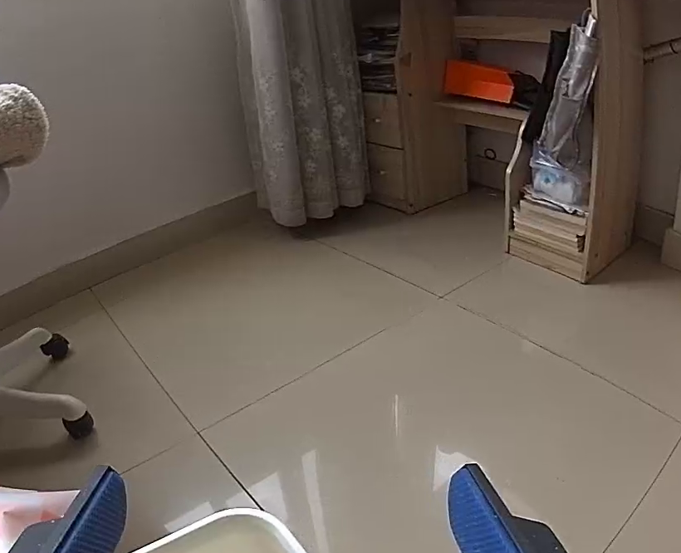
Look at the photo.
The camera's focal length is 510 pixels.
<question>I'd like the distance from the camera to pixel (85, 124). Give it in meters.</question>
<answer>Estimated at 1.219 meters.</answer>
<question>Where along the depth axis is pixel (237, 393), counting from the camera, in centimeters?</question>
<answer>The camera is 88.7 centimeters from pixel (237, 393).</answer>
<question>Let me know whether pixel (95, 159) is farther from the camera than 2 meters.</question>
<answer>no</answer>
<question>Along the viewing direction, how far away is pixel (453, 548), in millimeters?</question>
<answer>579 millimeters or so.</answer>
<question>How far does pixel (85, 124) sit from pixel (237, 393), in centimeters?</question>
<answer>Looks like 86.7 centimeters.</answer>
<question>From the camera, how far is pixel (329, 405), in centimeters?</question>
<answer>Pixel (329, 405) sits about 84.4 centimeters away.</answer>
